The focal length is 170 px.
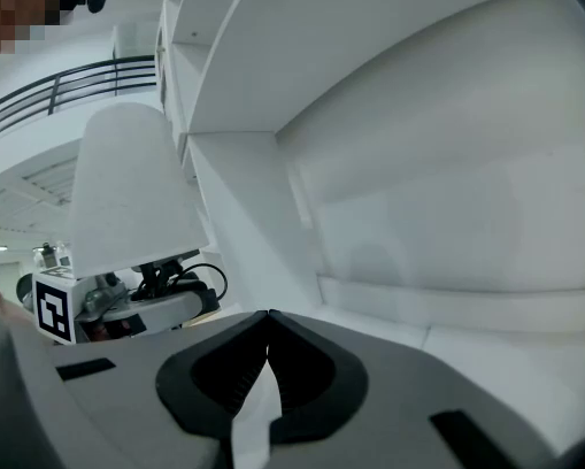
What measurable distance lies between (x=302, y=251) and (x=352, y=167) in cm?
23.7

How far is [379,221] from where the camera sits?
33.6cm

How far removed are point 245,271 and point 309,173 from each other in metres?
0.286

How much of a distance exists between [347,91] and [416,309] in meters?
0.451

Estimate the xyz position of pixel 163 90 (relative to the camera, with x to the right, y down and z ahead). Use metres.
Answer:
(-0.417, -0.479, 0.370)

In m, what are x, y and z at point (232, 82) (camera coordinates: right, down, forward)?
(-0.084, -0.228, 0.195)

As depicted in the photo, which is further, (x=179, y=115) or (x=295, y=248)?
(x=295, y=248)

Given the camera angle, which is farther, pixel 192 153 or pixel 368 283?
pixel 368 283

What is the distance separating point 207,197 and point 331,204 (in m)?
0.280

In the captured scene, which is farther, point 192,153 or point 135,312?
point 192,153

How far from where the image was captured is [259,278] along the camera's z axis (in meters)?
0.375

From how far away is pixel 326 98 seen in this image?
313mm

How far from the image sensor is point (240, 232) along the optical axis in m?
0.353

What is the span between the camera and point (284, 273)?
41.8cm

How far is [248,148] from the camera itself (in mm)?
371

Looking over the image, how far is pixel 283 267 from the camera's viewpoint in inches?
16.38

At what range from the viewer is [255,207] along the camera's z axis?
14.82 inches

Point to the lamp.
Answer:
[131, 195]
